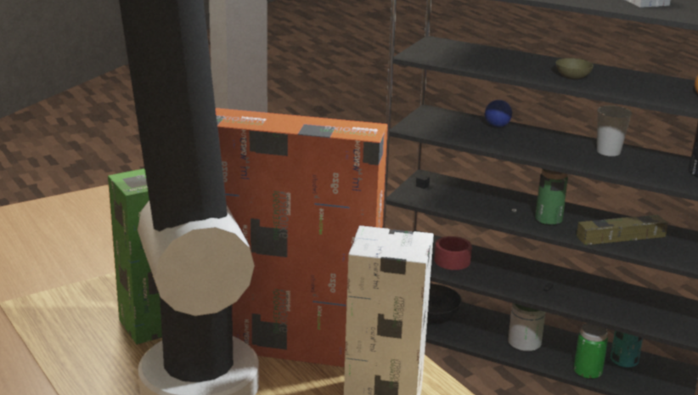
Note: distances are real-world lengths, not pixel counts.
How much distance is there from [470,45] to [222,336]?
4.922 ft

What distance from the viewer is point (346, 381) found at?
3.764ft

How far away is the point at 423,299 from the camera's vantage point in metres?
1.085

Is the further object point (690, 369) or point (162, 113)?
point (690, 369)

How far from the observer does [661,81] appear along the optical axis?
228.0 cm

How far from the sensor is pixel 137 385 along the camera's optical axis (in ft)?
3.948

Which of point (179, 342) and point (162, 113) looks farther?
point (179, 342)

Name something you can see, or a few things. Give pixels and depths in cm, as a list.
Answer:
- box (386, 314): 110.1 cm

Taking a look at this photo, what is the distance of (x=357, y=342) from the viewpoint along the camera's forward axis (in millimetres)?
1123

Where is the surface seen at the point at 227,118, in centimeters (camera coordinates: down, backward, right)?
(-9.0, -116.5, -13.9)

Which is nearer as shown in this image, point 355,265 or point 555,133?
point 355,265

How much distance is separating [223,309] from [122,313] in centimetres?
23.0

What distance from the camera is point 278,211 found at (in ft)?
3.850

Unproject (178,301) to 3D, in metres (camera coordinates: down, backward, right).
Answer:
(0.110, -1.080, -0.180)

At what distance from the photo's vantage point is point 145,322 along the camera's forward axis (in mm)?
1272

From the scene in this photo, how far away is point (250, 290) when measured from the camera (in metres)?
1.226

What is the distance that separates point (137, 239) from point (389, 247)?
1.053 ft

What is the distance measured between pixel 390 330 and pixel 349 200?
0.154 metres
